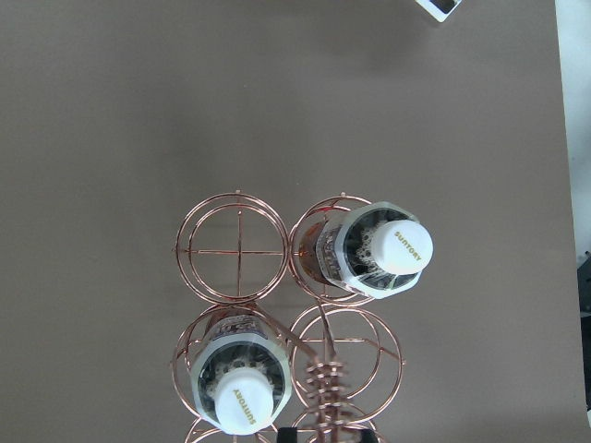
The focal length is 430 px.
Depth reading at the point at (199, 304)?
About 47.8 centimetres.
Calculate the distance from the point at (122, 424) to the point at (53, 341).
About 11.6 centimetres.
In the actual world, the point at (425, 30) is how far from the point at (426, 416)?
About 46.0 centimetres.
